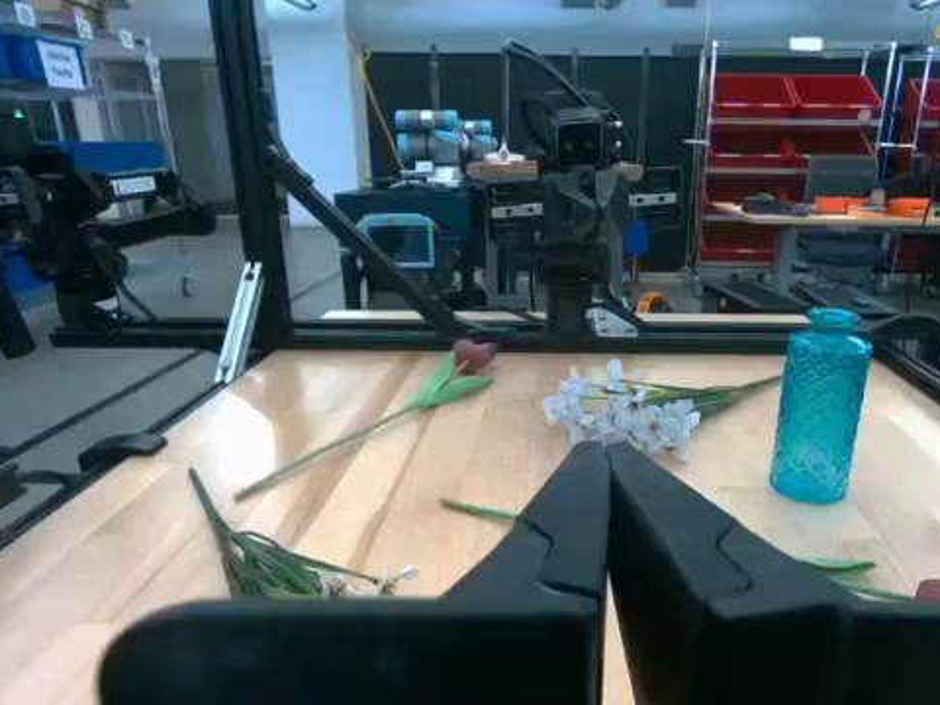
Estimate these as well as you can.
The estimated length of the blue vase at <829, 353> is 13.5 centimetres.
